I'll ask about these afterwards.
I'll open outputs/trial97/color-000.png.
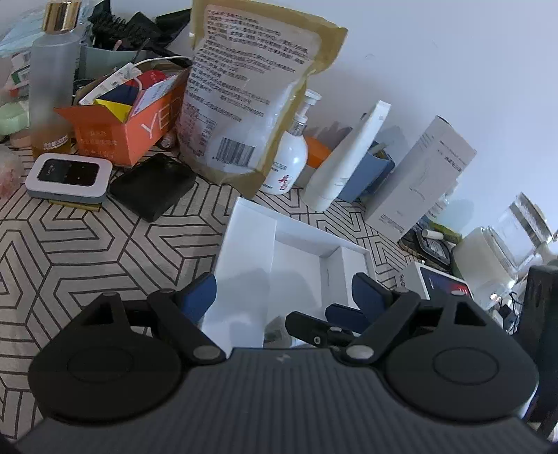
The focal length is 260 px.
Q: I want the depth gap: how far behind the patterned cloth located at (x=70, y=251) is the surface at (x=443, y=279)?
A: By about 17.4 cm.
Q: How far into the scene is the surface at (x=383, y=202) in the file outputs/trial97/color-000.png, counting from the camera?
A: Roughly 39.4 cm.
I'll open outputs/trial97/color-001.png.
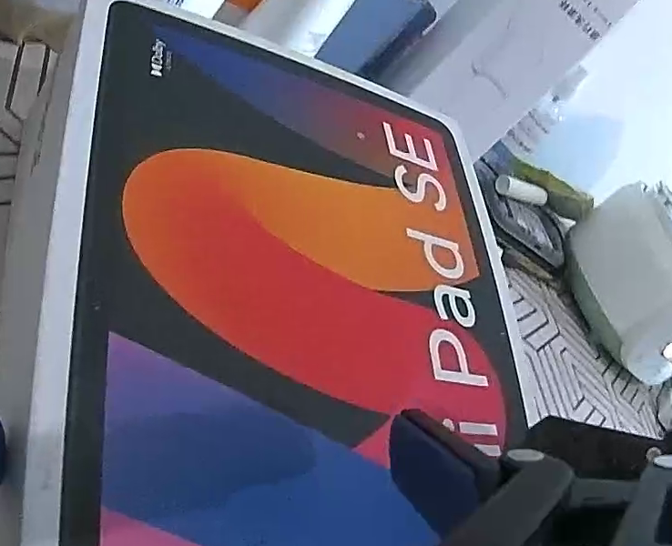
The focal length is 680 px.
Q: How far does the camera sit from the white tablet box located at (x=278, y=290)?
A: Depth: 18.4 cm.
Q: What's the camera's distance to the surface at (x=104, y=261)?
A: Maybe 15.6 cm.
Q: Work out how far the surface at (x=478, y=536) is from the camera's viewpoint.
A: Looks like 7.9 cm.
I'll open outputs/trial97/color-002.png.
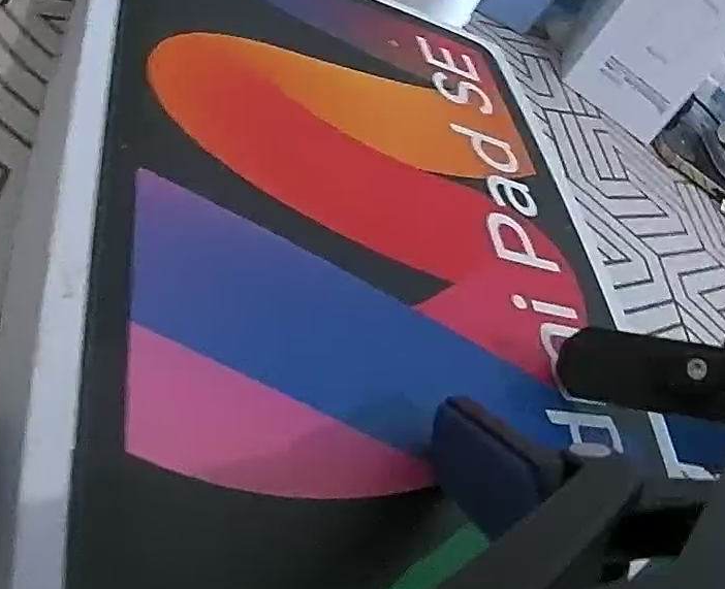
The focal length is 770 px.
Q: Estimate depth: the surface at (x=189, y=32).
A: I'd estimate 20.8 cm.
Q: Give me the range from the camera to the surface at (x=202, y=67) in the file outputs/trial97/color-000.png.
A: Close to 24.8 cm.
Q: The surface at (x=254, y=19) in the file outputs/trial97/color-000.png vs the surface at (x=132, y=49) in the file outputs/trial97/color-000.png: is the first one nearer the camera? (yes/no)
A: Yes.
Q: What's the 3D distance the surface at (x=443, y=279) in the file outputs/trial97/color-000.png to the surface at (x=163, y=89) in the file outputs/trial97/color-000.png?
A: 46.0 cm or so.
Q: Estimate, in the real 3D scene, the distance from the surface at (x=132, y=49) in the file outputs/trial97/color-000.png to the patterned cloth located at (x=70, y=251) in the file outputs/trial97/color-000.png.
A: About 27.3 cm.
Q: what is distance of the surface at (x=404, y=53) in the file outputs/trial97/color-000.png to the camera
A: 33.0 cm, roughly.
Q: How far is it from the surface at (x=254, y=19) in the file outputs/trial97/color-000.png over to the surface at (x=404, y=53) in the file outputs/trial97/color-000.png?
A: ~26.3 cm
